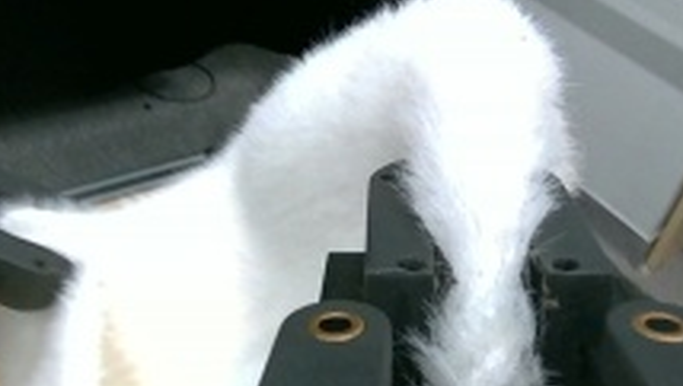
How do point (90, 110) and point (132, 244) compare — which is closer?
point (132, 244)

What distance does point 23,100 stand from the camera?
5.071 feet

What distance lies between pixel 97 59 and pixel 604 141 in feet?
3.72

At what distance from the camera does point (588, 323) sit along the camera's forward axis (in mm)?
80

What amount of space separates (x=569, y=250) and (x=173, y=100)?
174.4cm

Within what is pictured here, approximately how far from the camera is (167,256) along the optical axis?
199mm

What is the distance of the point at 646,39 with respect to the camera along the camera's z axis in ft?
4.34

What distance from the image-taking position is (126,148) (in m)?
1.59

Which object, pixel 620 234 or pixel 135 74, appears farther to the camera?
pixel 135 74

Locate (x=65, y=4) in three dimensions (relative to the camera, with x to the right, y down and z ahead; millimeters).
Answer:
(-557, -384, 1446)

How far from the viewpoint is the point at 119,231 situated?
212mm

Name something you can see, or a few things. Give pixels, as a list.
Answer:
- white beanie [451,110]

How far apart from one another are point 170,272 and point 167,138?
4.880 feet

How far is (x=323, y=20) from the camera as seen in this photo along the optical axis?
1.80 m

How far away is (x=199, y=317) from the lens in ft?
0.62

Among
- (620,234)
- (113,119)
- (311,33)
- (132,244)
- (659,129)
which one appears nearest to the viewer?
(132,244)

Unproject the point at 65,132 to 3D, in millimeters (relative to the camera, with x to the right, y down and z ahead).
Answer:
(-611, -137, 1597)

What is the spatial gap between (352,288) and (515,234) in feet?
0.07
